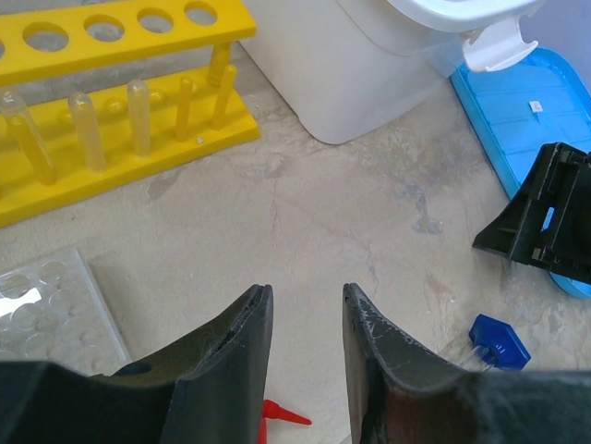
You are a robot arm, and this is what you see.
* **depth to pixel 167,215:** 12.3 inches.
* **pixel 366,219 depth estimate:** 14.4 inches.
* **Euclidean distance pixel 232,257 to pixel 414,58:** 7.9 inches.
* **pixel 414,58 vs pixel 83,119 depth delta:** 1.7 inches.
